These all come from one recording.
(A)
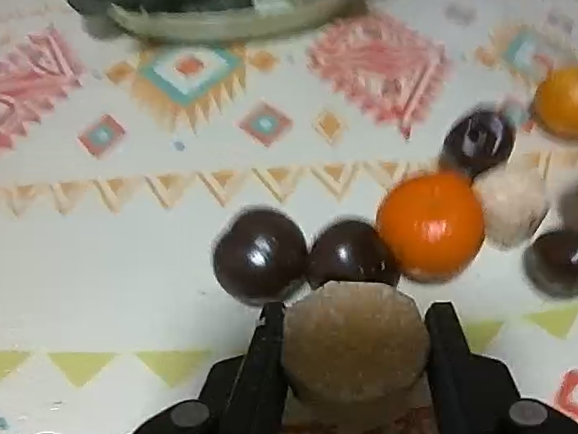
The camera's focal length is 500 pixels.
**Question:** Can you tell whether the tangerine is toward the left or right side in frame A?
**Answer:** right

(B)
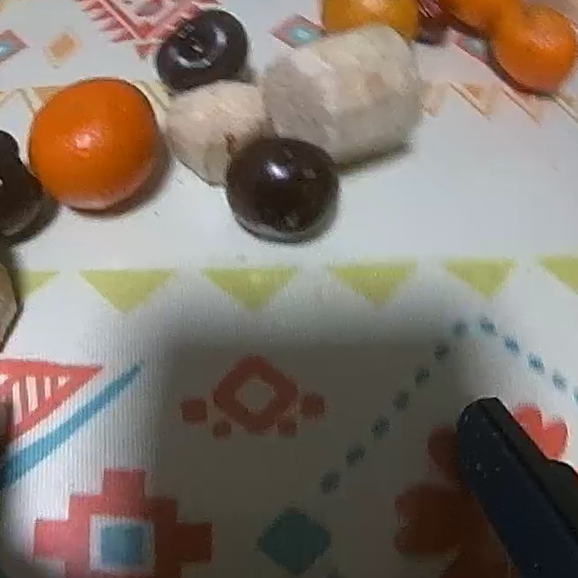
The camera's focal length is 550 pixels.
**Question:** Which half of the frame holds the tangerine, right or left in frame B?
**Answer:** left

